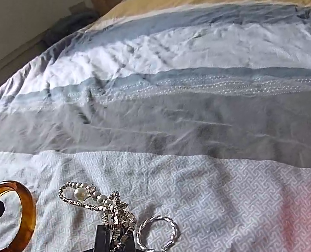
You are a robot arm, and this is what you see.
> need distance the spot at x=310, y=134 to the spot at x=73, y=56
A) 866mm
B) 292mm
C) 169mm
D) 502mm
A)
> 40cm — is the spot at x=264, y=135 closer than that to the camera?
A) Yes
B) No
A)
